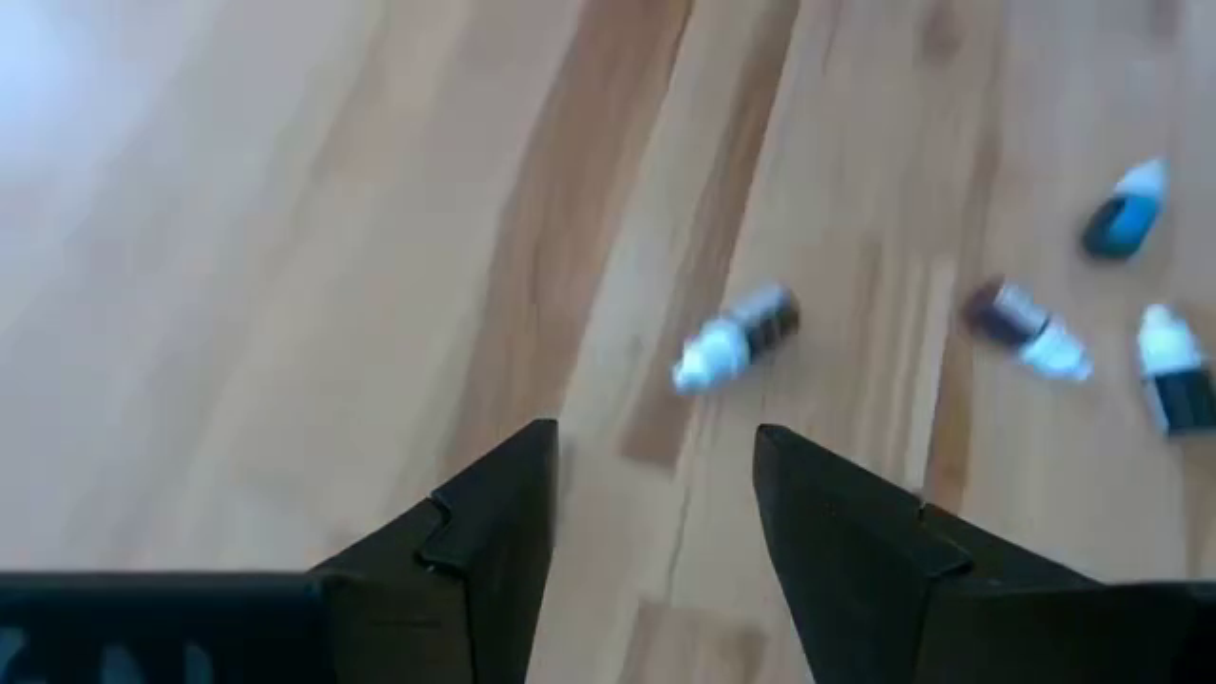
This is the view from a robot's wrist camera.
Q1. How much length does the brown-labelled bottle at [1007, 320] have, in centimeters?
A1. It's 5.0 cm long.

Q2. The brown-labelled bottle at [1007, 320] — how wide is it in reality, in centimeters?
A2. 1.9 cm, roughly.

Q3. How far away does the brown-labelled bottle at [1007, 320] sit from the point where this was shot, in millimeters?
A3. It's roughly 225 mm from the lens.

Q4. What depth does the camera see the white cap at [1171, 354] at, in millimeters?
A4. The white cap at [1171, 354] sits about 229 mm away.

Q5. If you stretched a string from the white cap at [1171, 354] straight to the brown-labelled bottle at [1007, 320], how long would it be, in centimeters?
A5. I get 6.6 cm.

